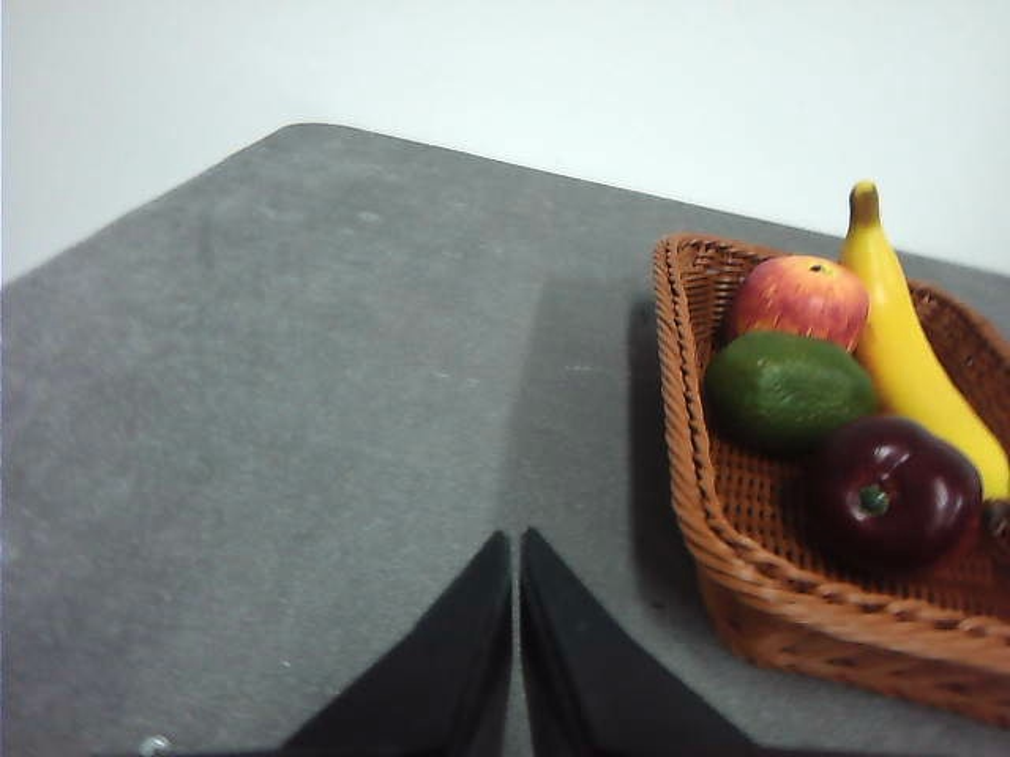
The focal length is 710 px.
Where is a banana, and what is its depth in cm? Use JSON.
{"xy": [917, 390], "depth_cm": 35.4}
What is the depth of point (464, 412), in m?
0.347
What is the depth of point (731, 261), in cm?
43.8
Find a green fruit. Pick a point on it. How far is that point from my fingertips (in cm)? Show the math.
Where the fingertips would meet: pixel (522, 551), depth ≈ 12.3 cm
Green fruit: pixel (780, 390), depth ≈ 31.8 cm
Forward = object depth - fingertip depth = 31.8 - 12.3 = 19.5 cm
Right of the fingertips ≈ 11.6 cm
Down from the fingertips ≈ -2.5 cm
Straight-line distance = √(forward² + right² + down²) = √(19.5² + 11.6² + (-2.5)²) = 22.8 cm
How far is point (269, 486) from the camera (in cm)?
28.1
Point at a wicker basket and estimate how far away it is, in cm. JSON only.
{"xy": [927, 639], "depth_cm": 20.1}
